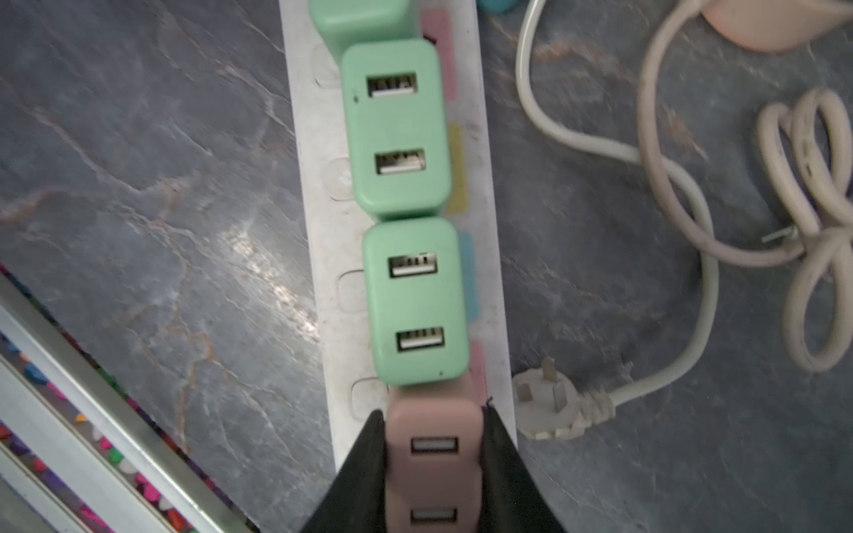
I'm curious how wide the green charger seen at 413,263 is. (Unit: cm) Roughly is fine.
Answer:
3 centimeters.
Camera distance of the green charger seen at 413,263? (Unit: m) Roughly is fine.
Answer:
0.08 meters.
